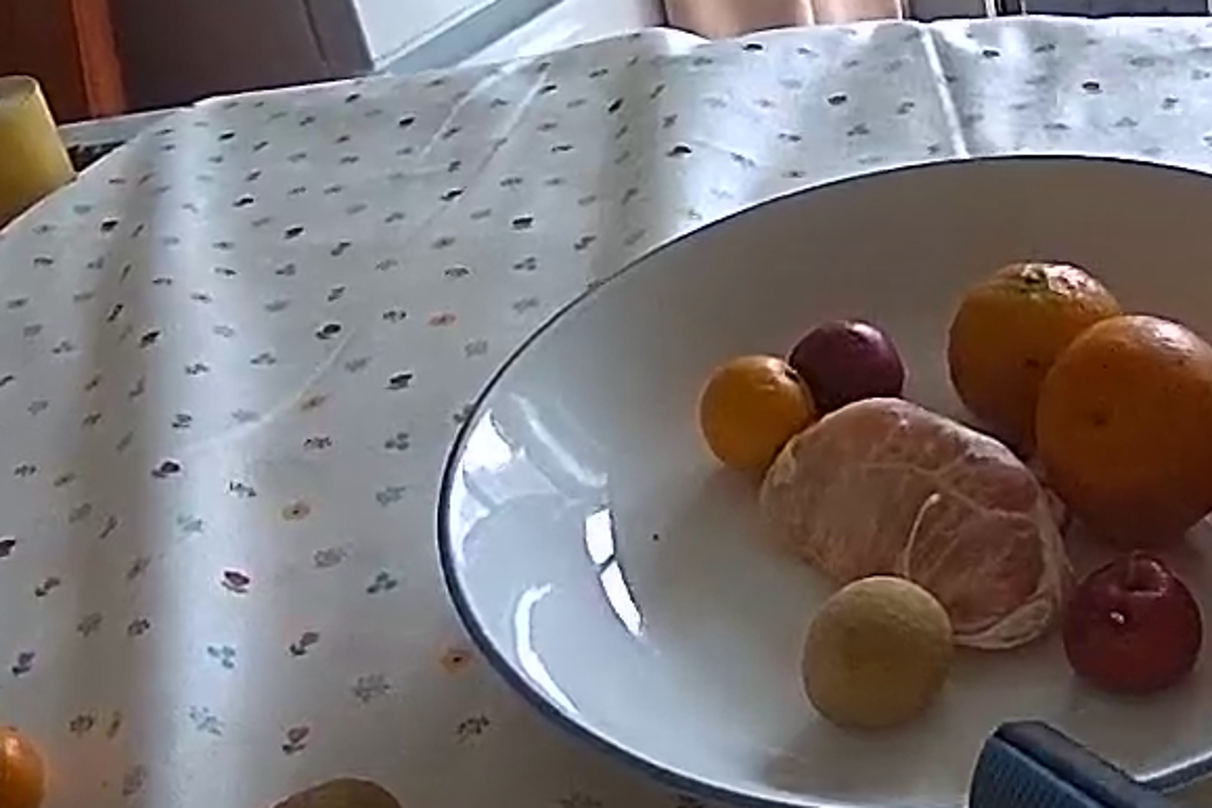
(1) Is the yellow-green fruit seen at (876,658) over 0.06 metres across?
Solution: no
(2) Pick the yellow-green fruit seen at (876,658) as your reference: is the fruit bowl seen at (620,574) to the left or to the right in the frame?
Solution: left
